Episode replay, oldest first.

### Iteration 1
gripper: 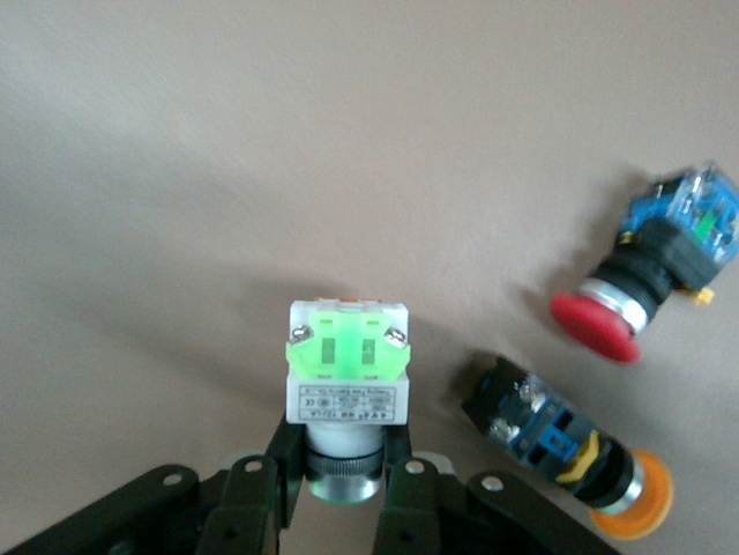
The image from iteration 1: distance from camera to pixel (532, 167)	19 centimetres

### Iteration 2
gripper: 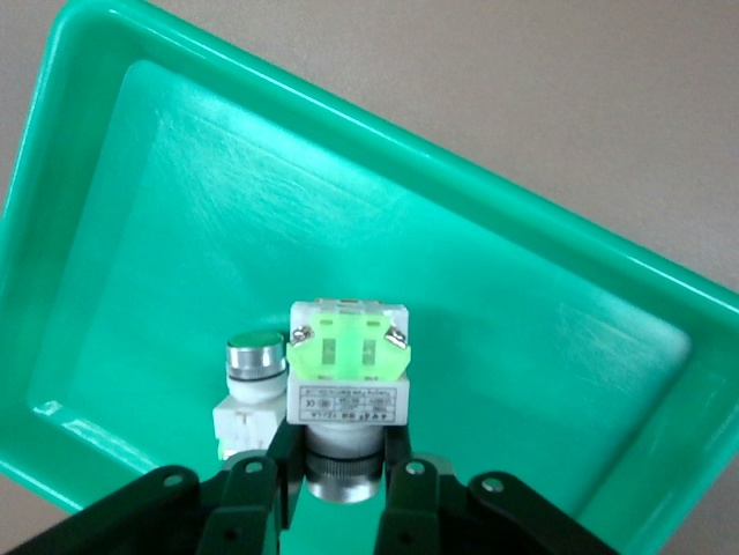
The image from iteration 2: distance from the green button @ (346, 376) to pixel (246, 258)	11 centimetres
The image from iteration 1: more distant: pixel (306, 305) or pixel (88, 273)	pixel (88, 273)
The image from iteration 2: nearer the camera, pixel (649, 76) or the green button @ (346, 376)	the green button @ (346, 376)
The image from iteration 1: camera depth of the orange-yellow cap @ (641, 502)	18 centimetres
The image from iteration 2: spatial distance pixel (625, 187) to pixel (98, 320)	27 centimetres
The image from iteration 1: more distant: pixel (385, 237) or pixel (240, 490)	pixel (385, 237)
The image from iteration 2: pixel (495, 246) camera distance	20 centimetres
